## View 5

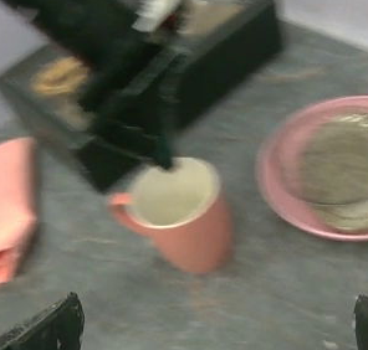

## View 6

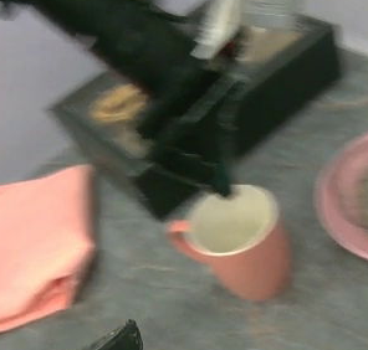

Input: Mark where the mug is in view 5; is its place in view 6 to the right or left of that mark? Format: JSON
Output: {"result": "right"}
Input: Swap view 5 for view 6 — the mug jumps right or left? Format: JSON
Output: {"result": "right"}
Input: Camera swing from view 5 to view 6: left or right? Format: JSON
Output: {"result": "left"}
